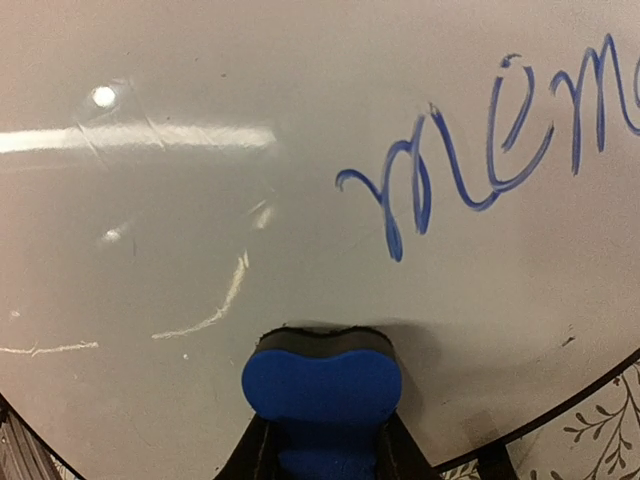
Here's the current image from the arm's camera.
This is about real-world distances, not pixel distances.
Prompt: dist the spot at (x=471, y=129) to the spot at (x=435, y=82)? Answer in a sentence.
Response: The segment joining the spot at (x=471, y=129) and the spot at (x=435, y=82) has a length of 1.4 centimeters.

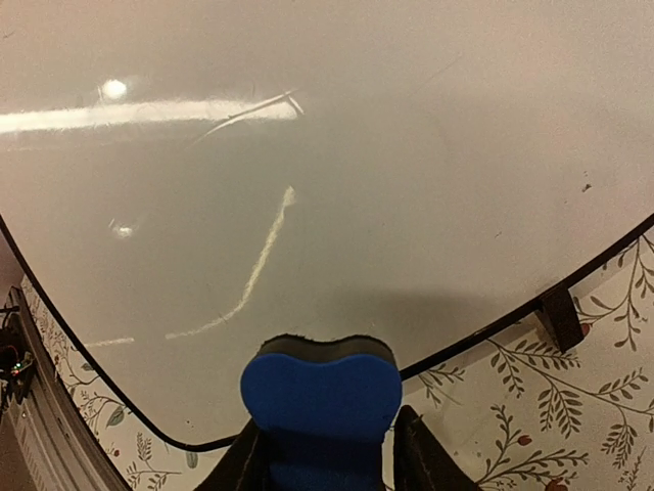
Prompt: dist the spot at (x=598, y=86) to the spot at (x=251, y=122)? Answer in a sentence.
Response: The segment joining the spot at (x=598, y=86) and the spot at (x=251, y=122) has a length of 15.3 centimeters.

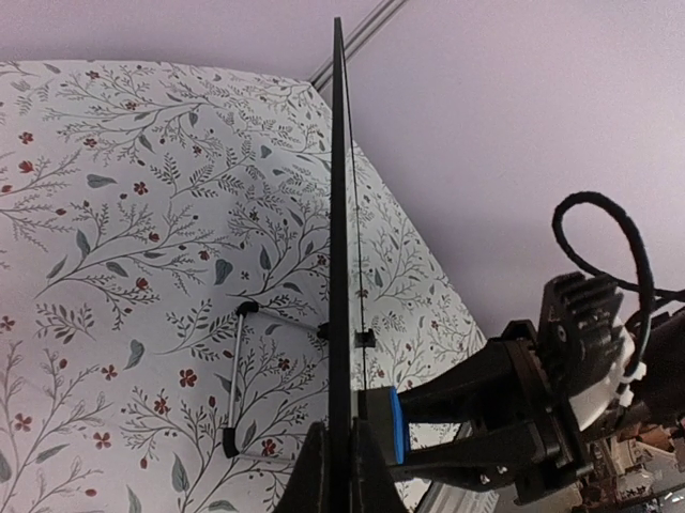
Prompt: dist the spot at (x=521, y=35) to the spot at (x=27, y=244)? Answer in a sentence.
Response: The segment joining the spot at (x=521, y=35) and the spot at (x=27, y=244) has a length of 78.7 centimeters.

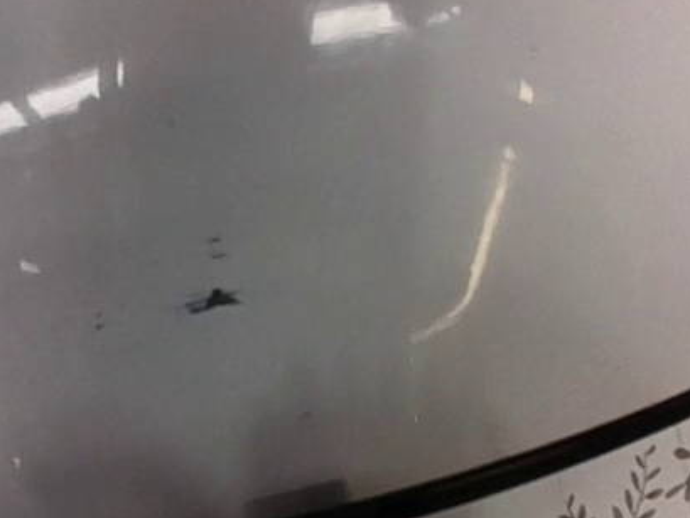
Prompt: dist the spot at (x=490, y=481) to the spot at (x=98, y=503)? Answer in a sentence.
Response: The segment joining the spot at (x=490, y=481) and the spot at (x=98, y=503) has a length of 8.3 centimeters.

